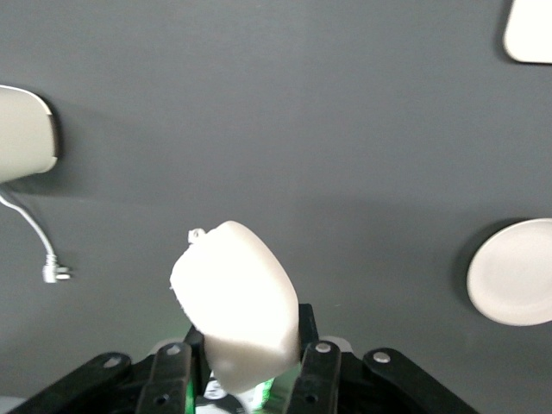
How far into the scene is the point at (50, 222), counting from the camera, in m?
It's roughly 0.626 meters from the lens.
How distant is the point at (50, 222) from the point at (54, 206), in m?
Roughly 0.038 meters.
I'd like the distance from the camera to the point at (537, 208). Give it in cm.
The camera is 53.3 centimeters from the point at (537, 208).
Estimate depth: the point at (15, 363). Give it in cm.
Approximately 76.2 centimeters.
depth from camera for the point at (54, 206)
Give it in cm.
Somewhere near 61.2 centimeters.
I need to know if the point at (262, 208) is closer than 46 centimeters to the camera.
No
